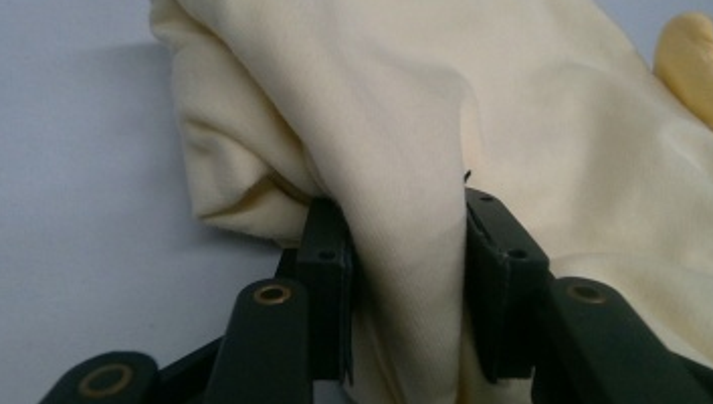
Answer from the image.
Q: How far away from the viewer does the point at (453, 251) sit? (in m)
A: 0.079 m.
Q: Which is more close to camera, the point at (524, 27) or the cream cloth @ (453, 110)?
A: The cream cloth @ (453, 110).
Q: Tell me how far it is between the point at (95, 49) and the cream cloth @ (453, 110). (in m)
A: 0.087 m.
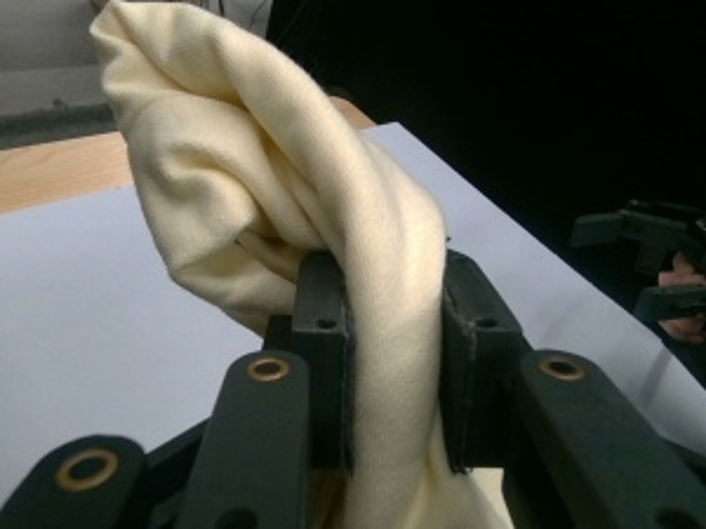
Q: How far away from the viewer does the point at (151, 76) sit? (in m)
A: 0.092 m.
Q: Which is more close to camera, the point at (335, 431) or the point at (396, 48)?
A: The point at (335, 431).
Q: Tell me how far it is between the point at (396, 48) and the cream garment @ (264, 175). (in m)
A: 1.450 m.
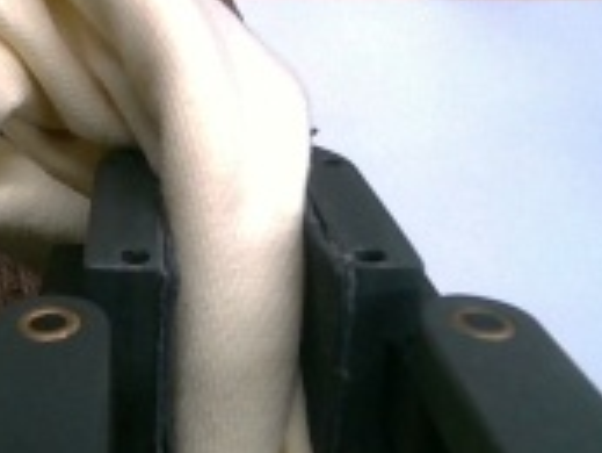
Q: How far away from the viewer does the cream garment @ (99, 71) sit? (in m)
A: 0.093 m.
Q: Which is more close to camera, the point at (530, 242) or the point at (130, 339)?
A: The point at (130, 339).
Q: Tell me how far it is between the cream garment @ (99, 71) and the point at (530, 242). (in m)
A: 0.417 m.
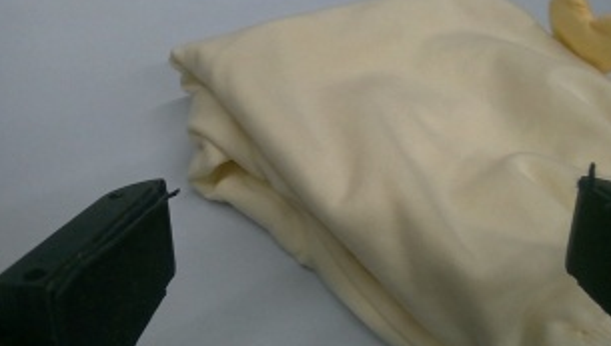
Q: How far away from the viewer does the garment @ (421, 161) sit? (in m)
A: 0.145 m.
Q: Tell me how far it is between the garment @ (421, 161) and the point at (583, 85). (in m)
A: 0.076 m.
